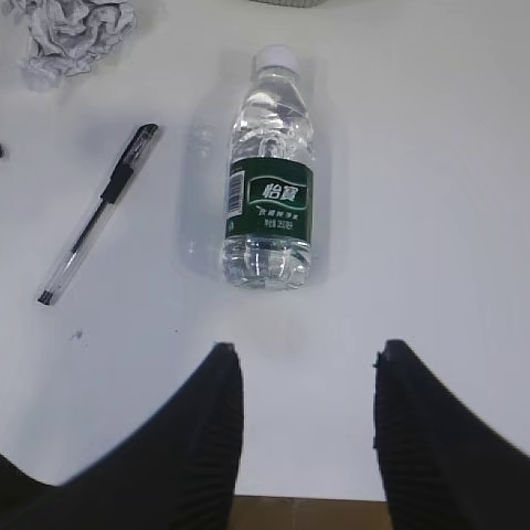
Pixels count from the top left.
Ignoring sideways offset, the bottle is ahead of the fingertips along the approach axis by 242 mm.
Horizontally, the bottle is offset from the gripper to the left.
